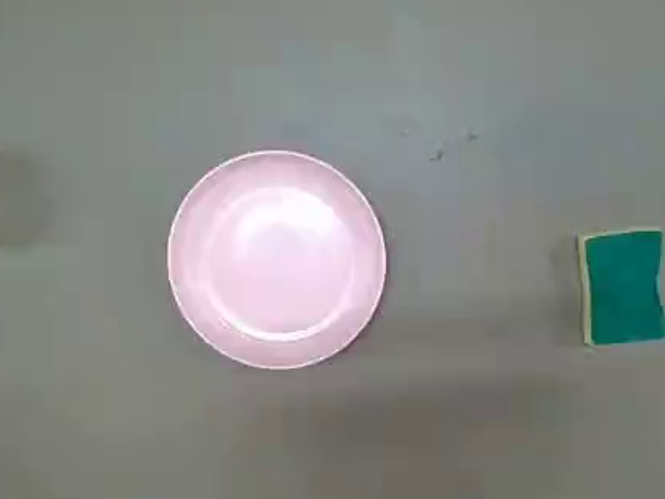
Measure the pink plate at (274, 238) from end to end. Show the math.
Real size ≈ 19.7 cm
Edge pixels: (277, 151), (277, 367)
Size in the image = 367 − 151 = 216 px
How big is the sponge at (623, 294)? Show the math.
Real size ≈ 10.0 cm
Edge pixels: (620, 232), (626, 342)
Size in the image = √((626 − 620)² + (342 − 232)²) = 110 px
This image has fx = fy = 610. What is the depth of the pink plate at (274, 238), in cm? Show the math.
Depth = focal length × real size / size in the image = 610 × 19.7 / 216 = 55.6 cm
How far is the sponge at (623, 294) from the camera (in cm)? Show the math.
Depth = focal length × real size / size in the image = 610 × 10.0 / 110 = 55.5 cm
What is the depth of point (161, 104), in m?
0.55
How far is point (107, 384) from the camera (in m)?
0.60
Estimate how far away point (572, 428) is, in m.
0.60
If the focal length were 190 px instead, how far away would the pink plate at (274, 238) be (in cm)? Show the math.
Depth = focal length × real size / size in the image = 190 × 19.7 / 216 = 17.3 cm
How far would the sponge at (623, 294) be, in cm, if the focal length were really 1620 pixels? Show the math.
Depth = focal length × real size / size in the image = 1620 × 10.0 / 110 = 147.3 cm
